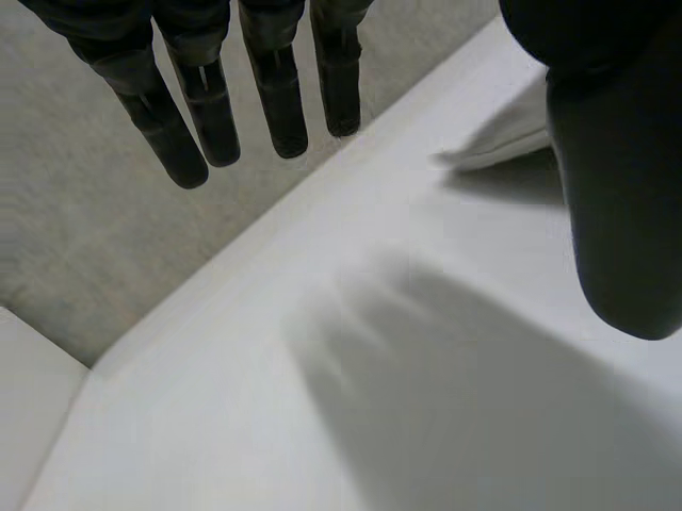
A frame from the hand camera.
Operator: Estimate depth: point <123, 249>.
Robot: About 57.5cm from the camera.
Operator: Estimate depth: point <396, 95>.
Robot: About 63.7cm from the camera.
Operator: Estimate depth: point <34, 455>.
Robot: About 40.2cm from the camera.
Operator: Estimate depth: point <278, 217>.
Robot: About 55.3cm from the camera.
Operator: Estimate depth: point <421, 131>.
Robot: About 46.4cm from the camera.
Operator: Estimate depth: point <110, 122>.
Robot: About 53.2cm from the camera.
